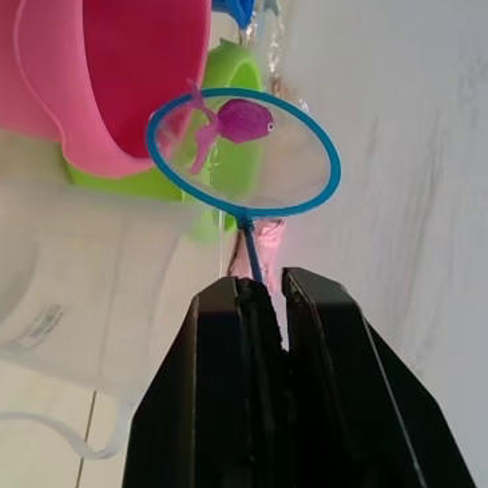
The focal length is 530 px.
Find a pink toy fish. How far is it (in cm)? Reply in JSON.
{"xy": [241, 120], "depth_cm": 19.7}
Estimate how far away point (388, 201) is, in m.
0.72
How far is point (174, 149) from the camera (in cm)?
19.3
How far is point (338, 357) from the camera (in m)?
0.07
